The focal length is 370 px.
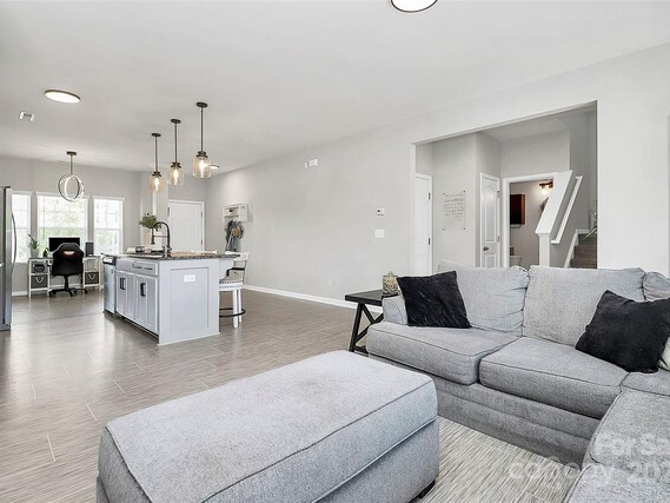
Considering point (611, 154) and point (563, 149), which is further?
point (563, 149)

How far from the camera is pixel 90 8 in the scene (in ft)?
8.91

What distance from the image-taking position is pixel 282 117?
16.8 ft

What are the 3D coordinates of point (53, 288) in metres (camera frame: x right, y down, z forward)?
(-5.64, 0.73, 7.51)

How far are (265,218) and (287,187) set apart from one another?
0.98m

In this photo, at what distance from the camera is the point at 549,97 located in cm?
381

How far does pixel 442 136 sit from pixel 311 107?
173 cm

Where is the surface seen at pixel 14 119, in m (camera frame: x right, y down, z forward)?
(-4.40, -1.82, 5.16)

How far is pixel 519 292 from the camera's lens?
2.59 m

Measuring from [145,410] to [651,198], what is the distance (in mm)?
4069

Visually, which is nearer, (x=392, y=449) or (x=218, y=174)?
(x=392, y=449)

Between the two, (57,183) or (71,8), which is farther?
(57,183)

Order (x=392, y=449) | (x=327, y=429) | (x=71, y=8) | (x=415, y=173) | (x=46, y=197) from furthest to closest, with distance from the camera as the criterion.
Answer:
(x=46, y=197) > (x=415, y=173) > (x=71, y=8) > (x=392, y=449) > (x=327, y=429)

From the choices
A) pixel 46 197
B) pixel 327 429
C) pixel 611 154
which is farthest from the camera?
pixel 46 197

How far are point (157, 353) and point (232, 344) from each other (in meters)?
0.70

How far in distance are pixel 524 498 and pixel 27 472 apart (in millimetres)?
2255

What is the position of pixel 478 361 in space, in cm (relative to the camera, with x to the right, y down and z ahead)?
(82, 62, 210)

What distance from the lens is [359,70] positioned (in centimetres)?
370

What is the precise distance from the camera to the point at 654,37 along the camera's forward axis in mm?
3044

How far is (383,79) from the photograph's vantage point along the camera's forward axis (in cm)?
391

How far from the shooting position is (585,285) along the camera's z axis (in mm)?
2285

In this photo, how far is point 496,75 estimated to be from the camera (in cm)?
379

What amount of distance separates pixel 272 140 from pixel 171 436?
581 centimetres
